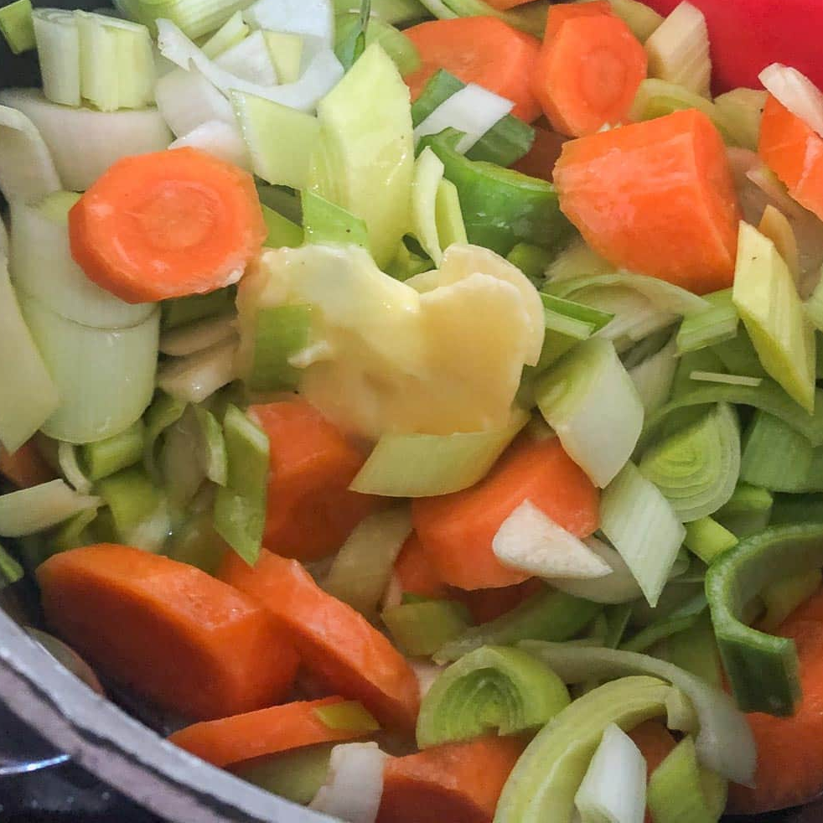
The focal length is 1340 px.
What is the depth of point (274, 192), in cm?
24.4
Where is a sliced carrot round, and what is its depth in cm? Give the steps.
Location: (167, 225)
Edges: (71, 241), (261, 210)
Apparent span = √((261 − 71)² + (241 − 210)²) = 193 px
True span ≈ 3.2 cm
Depth = focal length × true span / apparent span = 1340 × 3.2 / 193 = 22.2 cm
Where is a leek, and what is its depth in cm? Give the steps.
Location: (706, 699)
Edges: (526, 642), (754, 749)
Apparent span = √((754 − 526)² + (749 − 642)²) = 252 px
True span ≈ 4.0 cm
Depth = focal length × true span / apparent span = 1340 × 4.0 / 252 = 21.3 cm
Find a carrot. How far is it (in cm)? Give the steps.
Location: (167, 630)
Edges: (38, 571), (290, 684)
Apparent span = √((290 − 38)² + (684 − 571)²) = 276 px
True span ≈ 4.4 cm
Depth = focal length × true span / apparent span = 1340 × 4.4 / 276 = 21.4 cm
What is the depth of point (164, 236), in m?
0.222
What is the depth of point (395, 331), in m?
0.216
